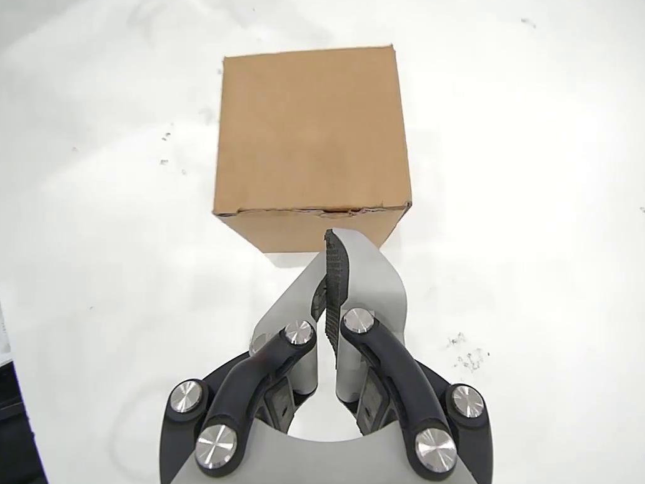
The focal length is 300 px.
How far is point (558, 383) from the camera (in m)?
0.179
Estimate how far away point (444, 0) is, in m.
0.238
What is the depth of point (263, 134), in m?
0.131
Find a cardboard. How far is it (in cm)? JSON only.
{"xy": [313, 141], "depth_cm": 12.9}
